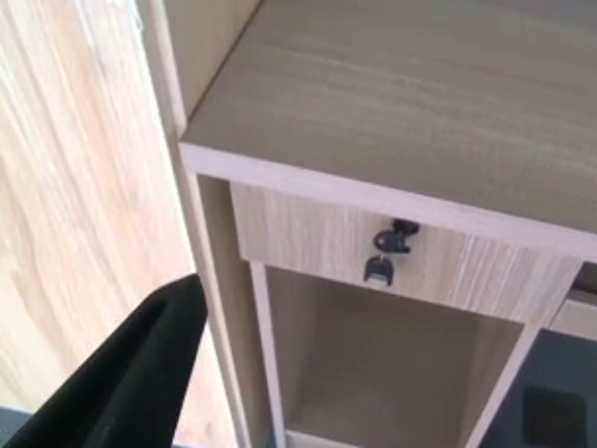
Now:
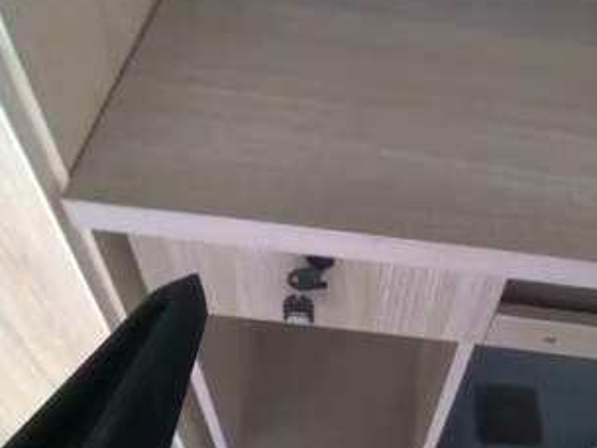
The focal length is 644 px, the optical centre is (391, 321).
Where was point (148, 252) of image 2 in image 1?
[246, 201]
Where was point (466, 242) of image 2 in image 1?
[551, 219]
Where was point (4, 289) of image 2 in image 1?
[110, 226]
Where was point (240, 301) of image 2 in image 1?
[324, 259]
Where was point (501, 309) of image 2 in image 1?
[573, 294]
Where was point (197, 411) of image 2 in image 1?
[260, 372]
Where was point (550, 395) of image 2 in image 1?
out of view
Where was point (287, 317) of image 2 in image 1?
[367, 279]
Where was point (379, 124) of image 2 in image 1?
[477, 104]
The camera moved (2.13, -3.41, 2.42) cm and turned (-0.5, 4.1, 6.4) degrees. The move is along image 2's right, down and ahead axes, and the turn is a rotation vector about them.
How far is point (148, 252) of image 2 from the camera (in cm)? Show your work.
In image 1: (246, 201)
Lens distortion: small
Without the rotation = (246, 201) rotated by (0.5, -4.1, -6.4) degrees = (183, 213)
Disparity in y = 213 - 252 = -39 px
Pixels from centre = 213 - 321 = -108 px
Depth = (focal length * move down - pixels from centre * move ahead) / disparity = (644 * (-3.41) - (-108) * 2.42) / (-39) = (-2196.04 - (-261.36)) / (-39) = -1934.68 / (-39) = 49.6 cm
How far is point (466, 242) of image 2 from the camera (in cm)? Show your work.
In image 1: (551, 219)
Lens distortion: small
Without the rotation = (551, 219) rotated by (0.5, -4.1, -6.4) degrees = (491, 200)
Disparity in y = 200 - 242 = -42 px
Pixels from centre = 200 - 321 = -121 px
Depth = (focal length * move down - pixels from centre * move ahead) / disparity = (644 * (-3.41) - (-121) * 2.42) / (-42) = (-2196.04 - (-292.82)) / (-42) = -1903.22 / (-42) = 45.3 cm
